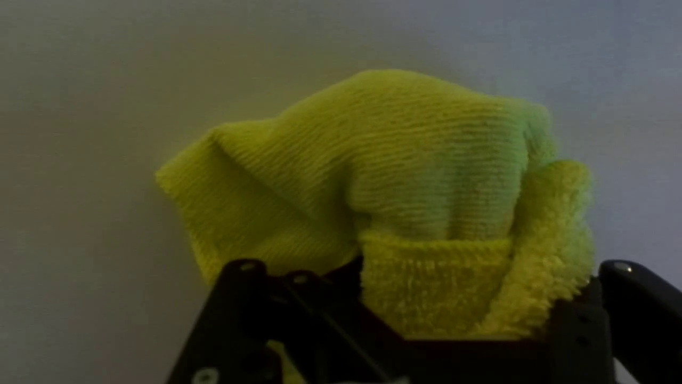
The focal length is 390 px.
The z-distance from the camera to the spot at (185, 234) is 16.1cm.
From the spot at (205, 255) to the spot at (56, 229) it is 6.8cm.
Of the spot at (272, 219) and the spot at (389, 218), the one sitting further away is the spot at (272, 219).
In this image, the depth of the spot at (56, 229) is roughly 16.1cm.
